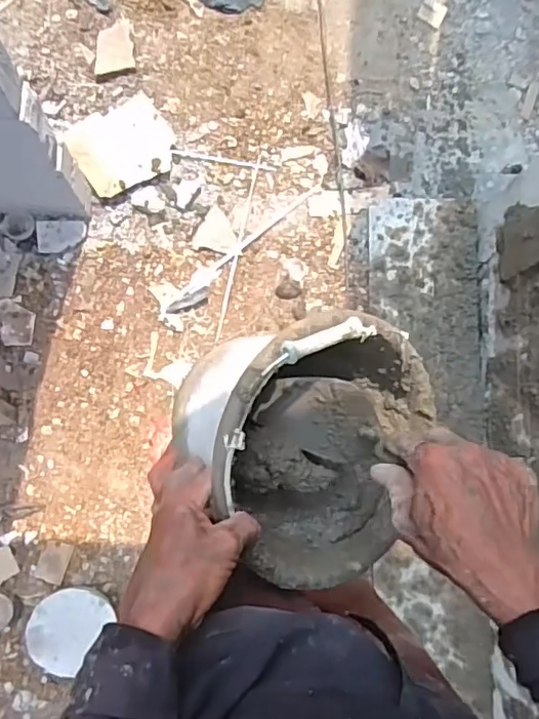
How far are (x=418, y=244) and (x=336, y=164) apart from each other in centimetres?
30.4

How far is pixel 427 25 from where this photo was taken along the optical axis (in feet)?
5.335

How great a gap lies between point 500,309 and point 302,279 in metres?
0.468

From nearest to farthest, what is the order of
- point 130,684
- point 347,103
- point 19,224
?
1. point 130,684
2. point 19,224
3. point 347,103

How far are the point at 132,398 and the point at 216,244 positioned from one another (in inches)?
17.28

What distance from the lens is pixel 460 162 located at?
156.8cm

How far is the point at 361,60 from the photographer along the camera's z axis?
5.209ft

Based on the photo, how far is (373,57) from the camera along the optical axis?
159.3cm

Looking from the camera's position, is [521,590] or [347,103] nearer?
[521,590]

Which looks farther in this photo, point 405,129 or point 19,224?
point 405,129

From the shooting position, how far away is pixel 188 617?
1.424 ft

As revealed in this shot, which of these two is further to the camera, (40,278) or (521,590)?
(40,278)

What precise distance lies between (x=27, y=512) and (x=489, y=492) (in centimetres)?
119.7

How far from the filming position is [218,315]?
1460 mm

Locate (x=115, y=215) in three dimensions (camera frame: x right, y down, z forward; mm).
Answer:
(-382, -355, 1453)

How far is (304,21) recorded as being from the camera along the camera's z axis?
1.553 m

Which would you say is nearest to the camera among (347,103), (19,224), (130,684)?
(130,684)

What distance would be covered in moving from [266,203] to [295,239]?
12.1 cm

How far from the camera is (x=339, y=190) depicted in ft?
5.025

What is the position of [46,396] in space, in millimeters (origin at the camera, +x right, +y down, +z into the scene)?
(-530, 88, 1386)

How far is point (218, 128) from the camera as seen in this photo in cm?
152.2

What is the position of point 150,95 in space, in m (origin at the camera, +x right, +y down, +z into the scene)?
(-0.302, -0.665, 1.487)

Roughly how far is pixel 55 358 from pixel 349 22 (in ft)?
3.813
